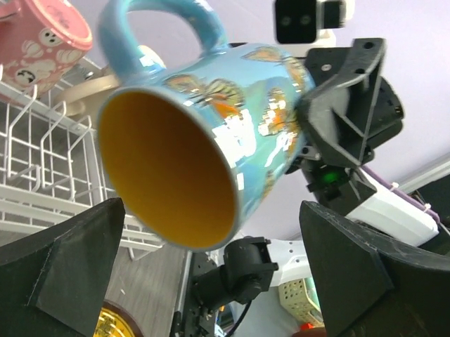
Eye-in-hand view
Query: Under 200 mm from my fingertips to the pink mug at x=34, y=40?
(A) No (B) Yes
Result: (A)
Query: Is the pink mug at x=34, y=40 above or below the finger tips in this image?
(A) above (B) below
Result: (A)
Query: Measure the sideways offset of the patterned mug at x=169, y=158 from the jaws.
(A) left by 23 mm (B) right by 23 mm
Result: (A)
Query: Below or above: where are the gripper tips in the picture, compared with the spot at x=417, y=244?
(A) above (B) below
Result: (A)
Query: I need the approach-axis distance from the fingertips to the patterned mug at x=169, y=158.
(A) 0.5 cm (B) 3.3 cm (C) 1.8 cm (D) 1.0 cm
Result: (B)
